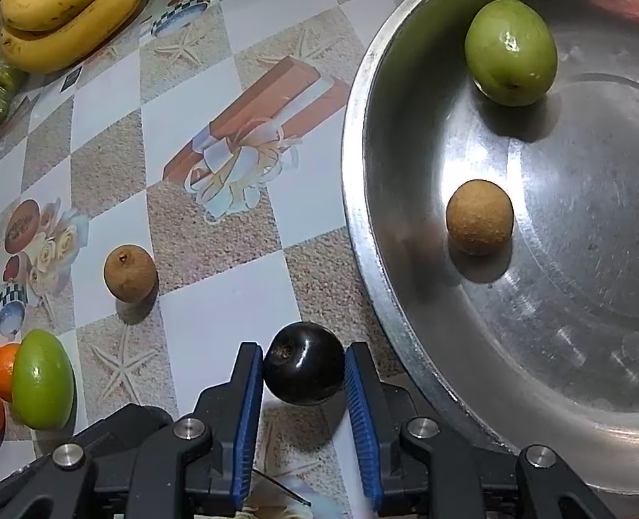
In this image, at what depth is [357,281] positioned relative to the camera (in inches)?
5.87

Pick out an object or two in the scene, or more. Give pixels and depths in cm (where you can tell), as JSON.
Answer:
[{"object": "dark plum", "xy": [305, 372], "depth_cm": 11.6}, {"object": "steel pan", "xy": [625, 429]}]

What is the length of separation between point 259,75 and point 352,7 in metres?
0.064

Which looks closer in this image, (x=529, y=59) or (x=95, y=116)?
(x=529, y=59)

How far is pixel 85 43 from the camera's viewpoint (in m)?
0.245

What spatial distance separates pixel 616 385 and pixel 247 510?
152 mm

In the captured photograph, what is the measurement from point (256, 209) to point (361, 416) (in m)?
0.107

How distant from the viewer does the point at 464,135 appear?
0.148 m

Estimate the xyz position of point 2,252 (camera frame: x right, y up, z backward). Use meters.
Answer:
(-0.245, 0.005, -0.235)

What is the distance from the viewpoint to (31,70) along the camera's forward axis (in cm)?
25.7

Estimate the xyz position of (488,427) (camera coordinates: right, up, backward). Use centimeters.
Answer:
(4.7, -4.6, -9.5)

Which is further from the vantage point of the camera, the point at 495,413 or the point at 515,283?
the point at 515,283

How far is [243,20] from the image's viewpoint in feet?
0.669

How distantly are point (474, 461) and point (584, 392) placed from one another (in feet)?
0.257

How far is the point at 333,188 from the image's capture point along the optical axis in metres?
0.161

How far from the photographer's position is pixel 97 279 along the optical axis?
0.191m

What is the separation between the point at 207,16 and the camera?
0.710 feet

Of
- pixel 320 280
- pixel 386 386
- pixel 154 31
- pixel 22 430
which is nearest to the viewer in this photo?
pixel 386 386
